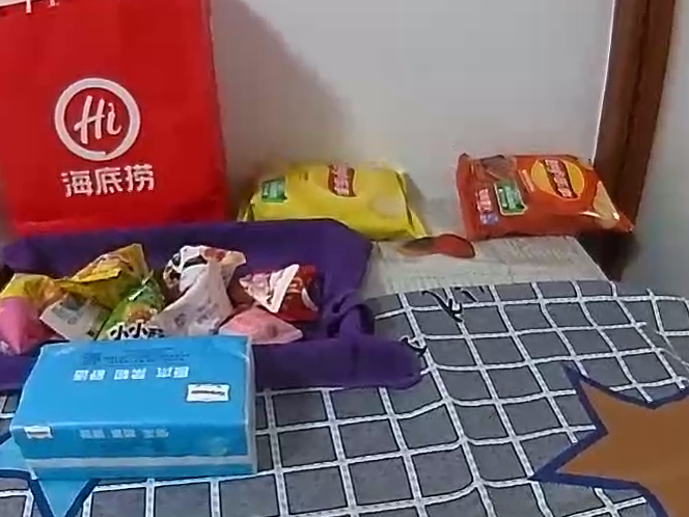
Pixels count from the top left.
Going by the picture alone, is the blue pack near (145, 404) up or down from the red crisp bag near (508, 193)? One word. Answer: down
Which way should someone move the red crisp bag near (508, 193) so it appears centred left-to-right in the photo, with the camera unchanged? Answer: left
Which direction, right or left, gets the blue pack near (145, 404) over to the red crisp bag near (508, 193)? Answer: right
